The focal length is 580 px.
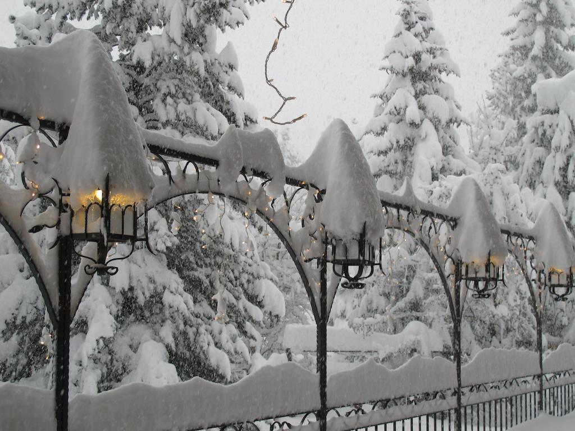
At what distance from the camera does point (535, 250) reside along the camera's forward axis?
7.80 meters

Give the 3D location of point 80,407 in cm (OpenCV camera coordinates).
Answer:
(-101, 94, 281)

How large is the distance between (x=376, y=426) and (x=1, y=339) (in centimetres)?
502

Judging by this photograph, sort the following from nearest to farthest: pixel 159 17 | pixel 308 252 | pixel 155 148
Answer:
pixel 155 148
pixel 308 252
pixel 159 17

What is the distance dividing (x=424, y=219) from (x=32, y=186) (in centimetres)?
387

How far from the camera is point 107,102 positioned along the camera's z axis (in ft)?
8.29

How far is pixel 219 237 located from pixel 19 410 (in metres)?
6.33

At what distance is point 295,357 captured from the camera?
15.9 meters

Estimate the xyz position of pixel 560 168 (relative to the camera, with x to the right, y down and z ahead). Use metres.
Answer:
(7.24, -1.25, 15.34)

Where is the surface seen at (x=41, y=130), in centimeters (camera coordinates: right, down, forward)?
(-114, -40, 268)

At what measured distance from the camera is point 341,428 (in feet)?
14.0

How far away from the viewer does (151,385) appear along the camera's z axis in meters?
3.15

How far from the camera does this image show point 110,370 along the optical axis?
755 centimetres

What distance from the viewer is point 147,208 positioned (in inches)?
114

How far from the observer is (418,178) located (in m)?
12.8

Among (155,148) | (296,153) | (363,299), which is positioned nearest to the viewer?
(155,148)

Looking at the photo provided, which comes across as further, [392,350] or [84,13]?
[392,350]

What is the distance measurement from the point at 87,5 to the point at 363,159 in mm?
6113

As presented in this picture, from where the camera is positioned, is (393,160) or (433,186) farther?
(393,160)

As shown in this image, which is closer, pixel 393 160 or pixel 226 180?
pixel 226 180

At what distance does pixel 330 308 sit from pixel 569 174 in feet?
42.6

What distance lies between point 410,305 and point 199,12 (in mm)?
7650

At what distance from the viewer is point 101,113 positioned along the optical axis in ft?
8.15
